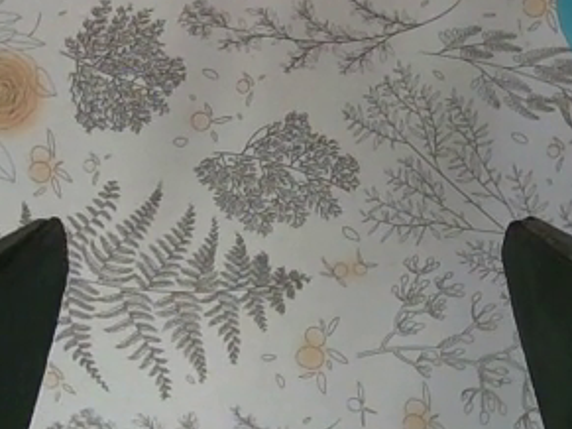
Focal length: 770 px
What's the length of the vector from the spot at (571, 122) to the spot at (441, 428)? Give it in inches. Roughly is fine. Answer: 6 inches
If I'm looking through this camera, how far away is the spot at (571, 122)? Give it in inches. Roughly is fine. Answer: 14 inches
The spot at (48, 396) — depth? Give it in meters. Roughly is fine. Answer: 0.38 meters
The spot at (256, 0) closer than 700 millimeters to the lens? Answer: yes
